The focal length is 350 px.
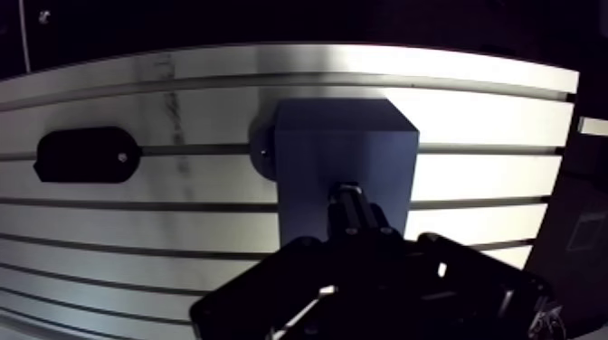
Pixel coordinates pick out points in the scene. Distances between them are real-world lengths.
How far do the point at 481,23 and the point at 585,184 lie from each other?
182.8 cm

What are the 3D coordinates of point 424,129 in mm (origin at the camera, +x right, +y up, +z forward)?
(98, 32, 240)

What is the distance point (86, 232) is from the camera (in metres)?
0.290

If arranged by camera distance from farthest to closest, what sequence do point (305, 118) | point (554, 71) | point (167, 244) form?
point (167, 244) → point (554, 71) → point (305, 118)

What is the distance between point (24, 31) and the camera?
20.7 centimetres

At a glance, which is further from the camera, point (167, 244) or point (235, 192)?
point (167, 244)

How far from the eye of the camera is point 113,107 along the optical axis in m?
0.236

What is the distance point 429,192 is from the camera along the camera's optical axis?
0.861ft

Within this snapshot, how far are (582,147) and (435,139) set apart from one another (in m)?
1.670

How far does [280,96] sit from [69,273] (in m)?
0.302

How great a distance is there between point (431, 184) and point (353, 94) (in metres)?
0.097

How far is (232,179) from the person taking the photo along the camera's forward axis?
26.2 cm

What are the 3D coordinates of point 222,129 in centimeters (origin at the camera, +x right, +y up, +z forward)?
(-4.9, 3.1, 24.3)

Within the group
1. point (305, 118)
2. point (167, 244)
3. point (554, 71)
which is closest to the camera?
point (305, 118)

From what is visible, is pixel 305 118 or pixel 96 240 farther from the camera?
pixel 96 240

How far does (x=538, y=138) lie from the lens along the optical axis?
238 mm

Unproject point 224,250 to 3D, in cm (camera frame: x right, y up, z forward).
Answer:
(-5.7, -6.6, 29.2)

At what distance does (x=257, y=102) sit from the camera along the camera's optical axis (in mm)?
235

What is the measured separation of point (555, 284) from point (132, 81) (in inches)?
94.01

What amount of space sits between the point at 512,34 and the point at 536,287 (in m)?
0.205

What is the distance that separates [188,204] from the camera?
278 millimetres

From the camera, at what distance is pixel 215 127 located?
0.796ft

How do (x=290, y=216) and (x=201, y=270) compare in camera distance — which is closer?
(x=290, y=216)
